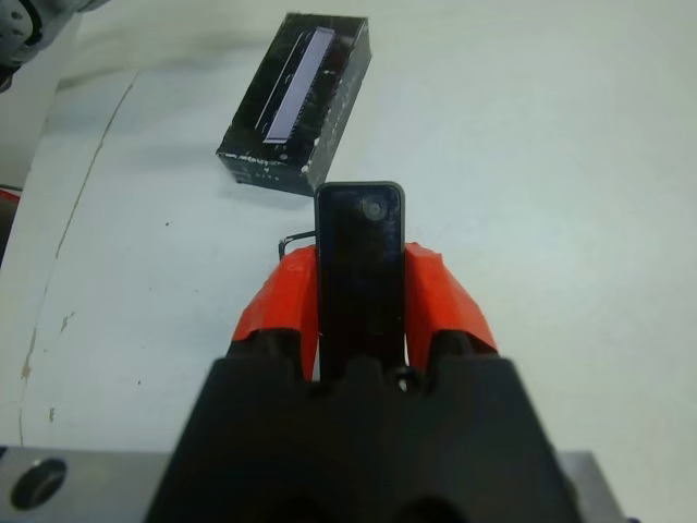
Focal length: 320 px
Input: What's the camera's distance to the lid at x=296, y=100? Reply in plain English.
Output: The lid at x=296, y=100 appears at a camera distance of 17.2 cm.
Input: Estimate the depth separation of the point at x=575, y=384 relative to the point at x=332, y=316. Reply in plain English.
Output: The range offset of the point at x=575, y=384 beyond the point at x=332, y=316 is 2.3 cm.
Input: Nearer to camera: the point at x=572, y=266, or the point at x=131, y=46? Reply in plain English.
Output: In this photo, of the point at x=572, y=266 and the point at x=131, y=46, the one closer to the camera is the point at x=572, y=266.
Input: So which is further, the point at x=174, y=37 or the point at x=461, y=339? Reply in plain English.
Output: Comparing how far the point at x=174, y=37 and the point at x=461, y=339 are from the camera, the farther is the point at x=174, y=37.
Input: What is the true 3D distance from the lid at x=296, y=100 to the point at x=461, y=339? Reply in plain English.
Output: The distance from the lid at x=296, y=100 to the point at x=461, y=339 is 15.9 cm.
Input: i need the depth for the point at x=94, y=114
Reply in plain English.
Output: In this image, the depth of the point at x=94, y=114 is roughly 23.0 cm.
